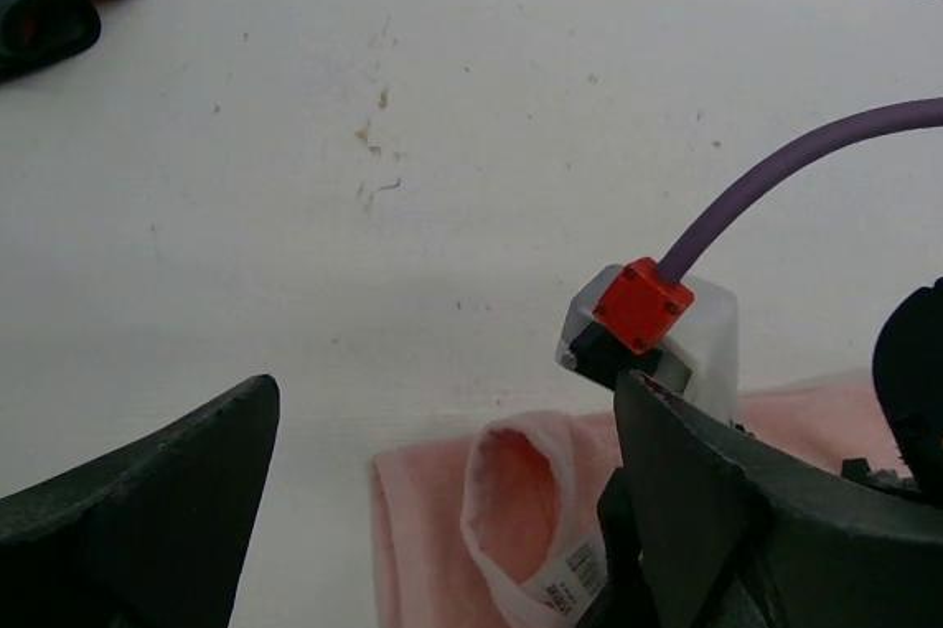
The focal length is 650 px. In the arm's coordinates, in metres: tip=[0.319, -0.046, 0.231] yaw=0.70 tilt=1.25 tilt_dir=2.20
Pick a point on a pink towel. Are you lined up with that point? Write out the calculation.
Pink towel: at (490, 554)
Where the gripper would land if lowered vertically: (379, 478)
Gap right in the picture ~ 0.057 m
Gap up in the picture ~ -0.038 m
Picture right, in the arm's axes = (cos(yaw), sin(yaw)) = (cos(0.70), sin(0.70)) = (0.765, 0.644)
Picture up, in the arm's axes = (-sin(yaw), cos(yaw)) = (-0.644, 0.765)
Move = gap right * picture right + gap up * picture up = 0.057 * (0.765, 0.644) + (-0.038) * (-0.644, 0.765) = (0.068, 0.008) m
Target = tip + move = (0.319, -0.046) + (0.068, 0.008) = (0.387, -0.038) m
Length of the move = sqrt(0.068**2 + 0.008**2) = 0.068 m
Lined up (within 0.02 m)? 0.068 >= 0.02, so no
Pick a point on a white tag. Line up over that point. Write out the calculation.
White tag: at (569, 582)
Where the gripper would land if lowered vertically: (379, 478)
Gap right in the picture ~ 0.080 m
Gap up in the picture ~ -0.049 m
Picture right, in the arm's axes = (cos(yaw), sin(yaw)) = (cos(0.70), sin(0.70)) = (0.765, 0.644)
Picture up, in the arm's axes = (-sin(yaw), cos(yaw)) = (-0.644, 0.765)
Move = gap right * picture right + gap up * picture up = 0.080 * (0.765, 0.644) + (-0.049) * (-0.644, 0.765) = (0.093, 0.014) m
Target = tip + move = (0.319, -0.046) + (0.093, 0.014) = (0.412, -0.032) m
Length of the move = sqrt(0.093**2 + 0.014**2) = 0.094 m
Already lined up (within 0.02 m)? 0.094 >= 0.02, so no
